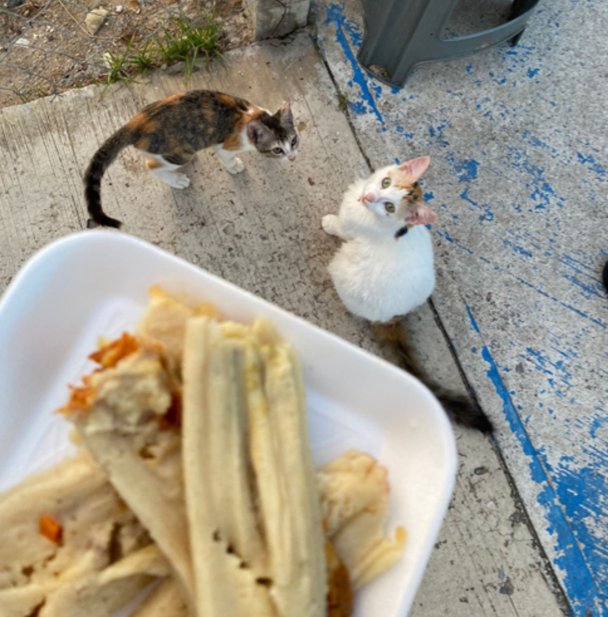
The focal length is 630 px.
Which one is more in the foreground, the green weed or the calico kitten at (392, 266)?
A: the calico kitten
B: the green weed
A

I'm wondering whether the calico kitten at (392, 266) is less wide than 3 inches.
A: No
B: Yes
A

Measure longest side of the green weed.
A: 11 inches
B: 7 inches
B

